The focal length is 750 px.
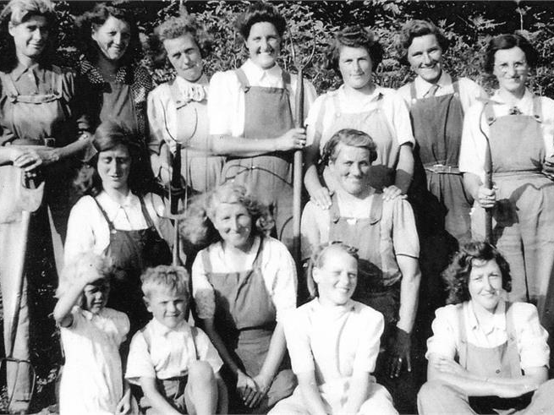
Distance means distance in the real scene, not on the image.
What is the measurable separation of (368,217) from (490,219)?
31.6 inches

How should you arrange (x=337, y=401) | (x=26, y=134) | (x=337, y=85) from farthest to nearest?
1. (x=337, y=85)
2. (x=26, y=134)
3. (x=337, y=401)

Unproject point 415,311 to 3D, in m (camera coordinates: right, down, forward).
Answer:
(0.78, 0.59, 4.22)

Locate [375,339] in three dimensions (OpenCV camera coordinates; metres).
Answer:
(0.51, 0.68, 3.87)

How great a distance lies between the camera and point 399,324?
4.18m

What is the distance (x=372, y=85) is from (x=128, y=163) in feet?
5.27

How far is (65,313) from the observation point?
3.85 metres

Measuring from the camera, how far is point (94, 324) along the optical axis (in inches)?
158

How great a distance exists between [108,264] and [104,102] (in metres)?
1.25

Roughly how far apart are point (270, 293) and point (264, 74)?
1428mm

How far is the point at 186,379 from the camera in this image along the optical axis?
392 centimetres

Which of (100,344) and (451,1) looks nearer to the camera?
(100,344)

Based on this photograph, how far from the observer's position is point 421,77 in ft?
16.2

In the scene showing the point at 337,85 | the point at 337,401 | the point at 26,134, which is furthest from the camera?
the point at 337,85

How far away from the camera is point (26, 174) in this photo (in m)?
4.42

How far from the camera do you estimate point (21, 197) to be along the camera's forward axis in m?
4.49

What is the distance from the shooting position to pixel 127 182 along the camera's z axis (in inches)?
177

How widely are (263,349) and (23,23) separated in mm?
2455

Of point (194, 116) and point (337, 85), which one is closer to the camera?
point (194, 116)

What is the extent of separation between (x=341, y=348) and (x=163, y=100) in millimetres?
2163

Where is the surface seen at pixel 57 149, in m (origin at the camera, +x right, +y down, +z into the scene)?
(-1.32, -0.35, 4.47)

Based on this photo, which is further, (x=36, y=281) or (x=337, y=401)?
(x=36, y=281)

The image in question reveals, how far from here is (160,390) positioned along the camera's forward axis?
3.87m
